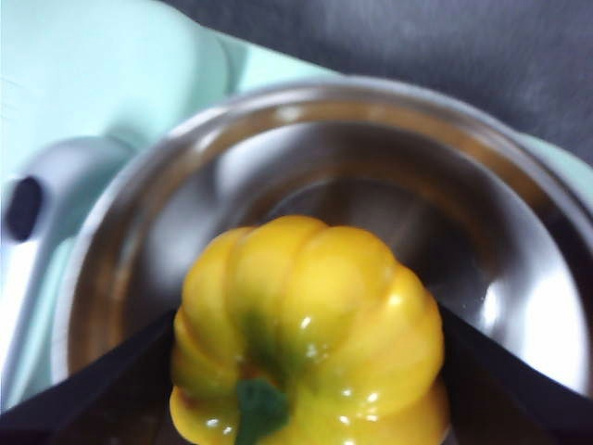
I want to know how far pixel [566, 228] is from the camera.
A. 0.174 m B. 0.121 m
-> B. 0.121 m
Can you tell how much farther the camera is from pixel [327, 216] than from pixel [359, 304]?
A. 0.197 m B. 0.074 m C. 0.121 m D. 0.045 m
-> B. 0.074 m
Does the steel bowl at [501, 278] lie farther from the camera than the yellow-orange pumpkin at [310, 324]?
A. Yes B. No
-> A. Yes
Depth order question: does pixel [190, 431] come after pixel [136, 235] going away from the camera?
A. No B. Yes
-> A. No
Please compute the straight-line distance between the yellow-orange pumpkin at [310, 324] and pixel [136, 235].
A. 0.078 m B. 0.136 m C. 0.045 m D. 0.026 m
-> A. 0.078 m
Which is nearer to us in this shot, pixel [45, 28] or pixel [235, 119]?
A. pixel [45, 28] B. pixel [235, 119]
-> B. pixel [235, 119]
